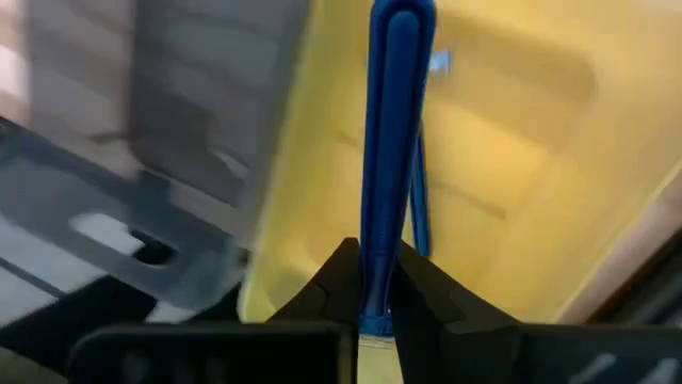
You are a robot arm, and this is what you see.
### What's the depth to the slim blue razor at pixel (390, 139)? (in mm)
62 mm, roughly.

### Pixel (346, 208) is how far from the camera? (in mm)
Pixel (346, 208) sits about 215 mm away.

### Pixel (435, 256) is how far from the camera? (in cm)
21.2 cm, roughly.

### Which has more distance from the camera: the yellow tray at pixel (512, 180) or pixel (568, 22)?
The yellow tray at pixel (512, 180) is farther.

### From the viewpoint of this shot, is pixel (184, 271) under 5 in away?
no

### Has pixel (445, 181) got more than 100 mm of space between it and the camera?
yes

